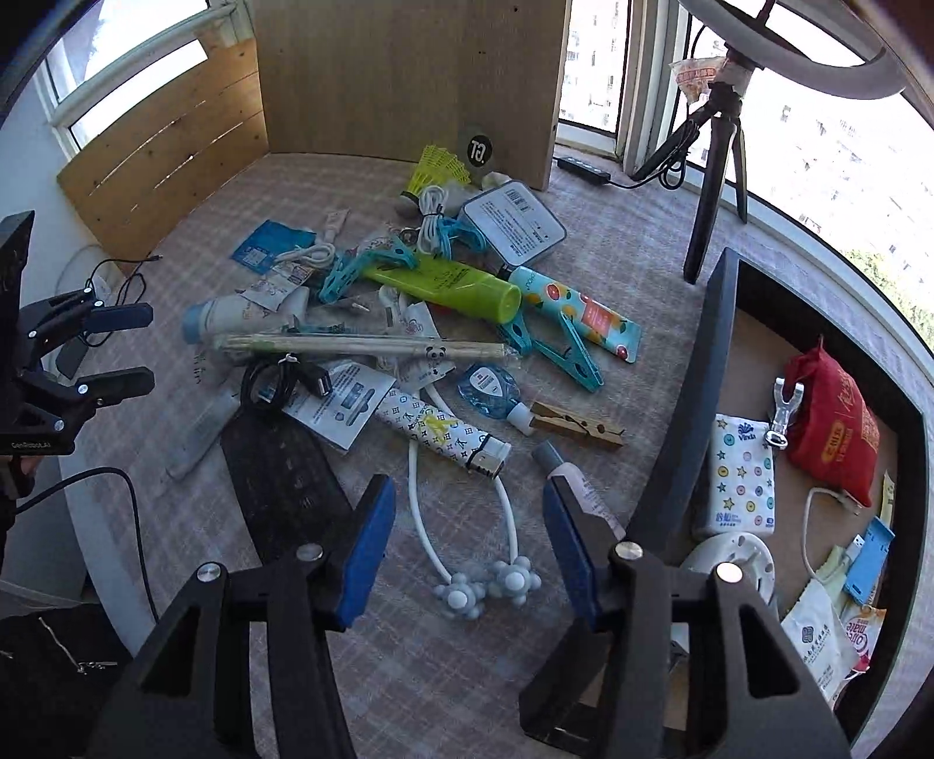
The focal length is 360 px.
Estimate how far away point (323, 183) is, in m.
0.396
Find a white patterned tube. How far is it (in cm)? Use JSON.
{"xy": [459, 441], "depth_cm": 19.4}
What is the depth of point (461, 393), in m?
0.224
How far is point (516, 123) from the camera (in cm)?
29.2
